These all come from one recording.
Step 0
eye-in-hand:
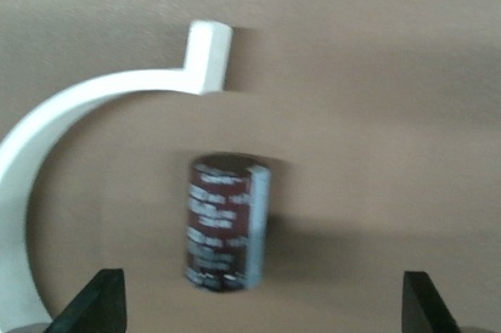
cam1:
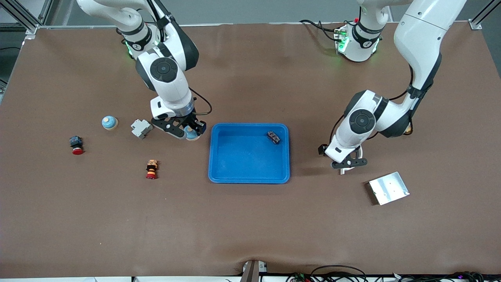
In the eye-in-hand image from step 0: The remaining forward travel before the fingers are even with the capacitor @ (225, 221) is 0.5cm.
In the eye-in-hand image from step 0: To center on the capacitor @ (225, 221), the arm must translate left.
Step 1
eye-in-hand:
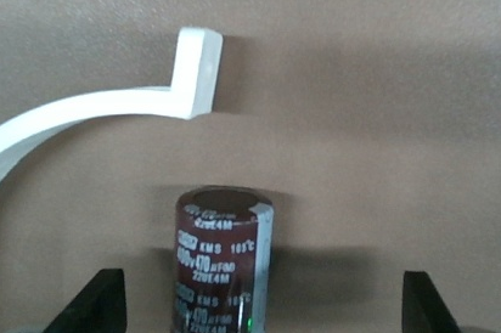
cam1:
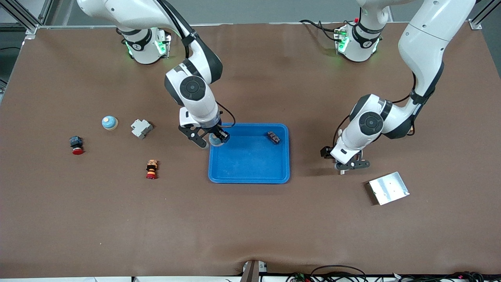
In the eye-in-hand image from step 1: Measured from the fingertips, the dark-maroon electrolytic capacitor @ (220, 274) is 3.6cm away.
